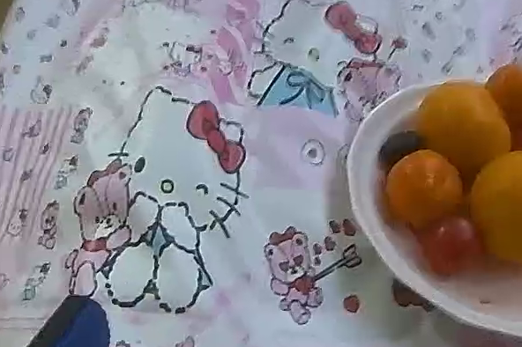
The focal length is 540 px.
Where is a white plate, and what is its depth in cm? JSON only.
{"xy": [507, 299], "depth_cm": 28.1}
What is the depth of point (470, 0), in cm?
45.8
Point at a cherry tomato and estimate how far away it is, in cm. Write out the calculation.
Position in the image: (448, 244)
Edges: (424, 259), (476, 233)
Size in pixels = √((476 - 424)² + (259 - 233)²) = 58 px
Actual size ≈ 3.1 cm
Depth = focal length · actual size / size in pixels = 540 · 3.1 / 58 = 28.9 cm
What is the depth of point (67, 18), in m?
0.378
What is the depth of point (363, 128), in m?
0.329
